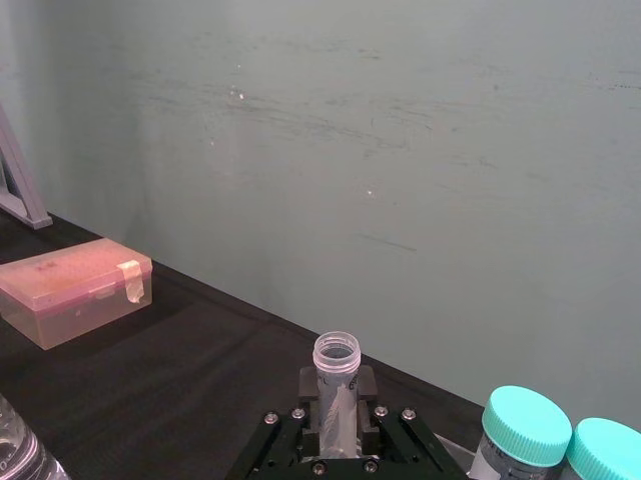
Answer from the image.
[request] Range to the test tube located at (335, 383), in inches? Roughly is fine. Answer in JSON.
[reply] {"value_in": 6}
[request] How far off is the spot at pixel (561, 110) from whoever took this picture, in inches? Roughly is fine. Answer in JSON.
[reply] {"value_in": 21}
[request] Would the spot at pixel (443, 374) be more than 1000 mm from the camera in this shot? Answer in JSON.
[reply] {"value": false}
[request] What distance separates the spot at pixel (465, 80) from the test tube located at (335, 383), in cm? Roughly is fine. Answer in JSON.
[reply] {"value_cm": 58}
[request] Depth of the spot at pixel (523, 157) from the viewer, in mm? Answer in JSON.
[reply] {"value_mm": 584}
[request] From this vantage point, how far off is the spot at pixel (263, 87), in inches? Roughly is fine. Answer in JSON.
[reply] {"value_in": 30}
